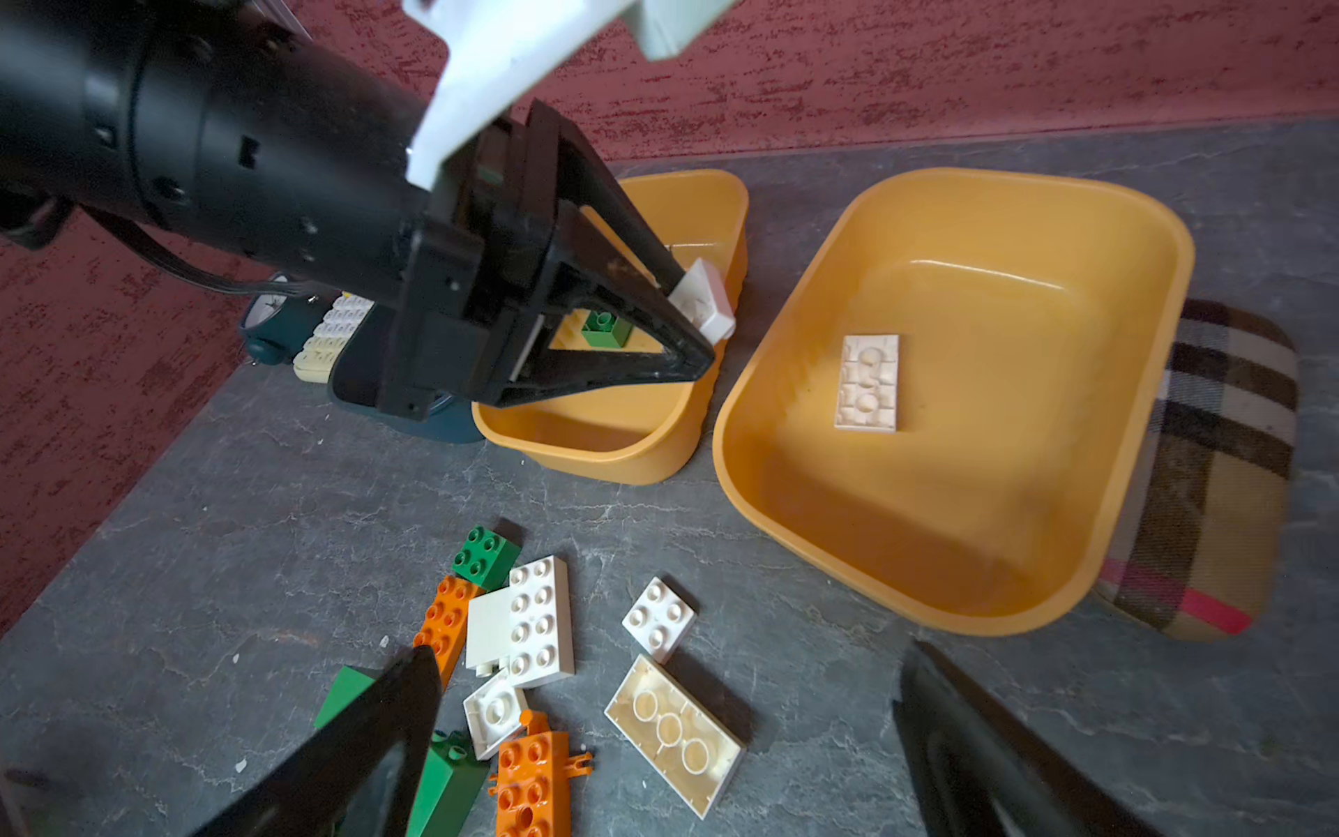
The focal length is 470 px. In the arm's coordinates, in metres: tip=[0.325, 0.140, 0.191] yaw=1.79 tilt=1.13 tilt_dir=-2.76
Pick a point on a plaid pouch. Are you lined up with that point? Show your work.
Plaid pouch: at (1217, 464)
Where the gripper would land if lowered straight down: (779, 740)
Offset right in the picture ≈ 0.202 m
Offset up in the picture ≈ 0.087 m
Picture right, in the arm's axes = (cos(yaw), sin(yaw)) = (cos(1.79), sin(1.79)) = (-0.217, 0.976)
Picture up, in the arm's axes = (-sin(yaw), cos(yaw)) = (-0.976, -0.217)
Move = offset right × picture right + offset up × picture up = 0.202 × (-0.217, 0.976) + 0.087 × (-0.976, -0.217) = (-0.129, 0.178) m
Goal = tip + move = (0.325, 0.140) + (-0.129, 0.178) = (0.196, 0.318) m
Length of the move = √((-0.129)² + 0.178²) = 0.220 m
Lined up (within 0.02 m)? 0.220 ≥ 0.02, so no
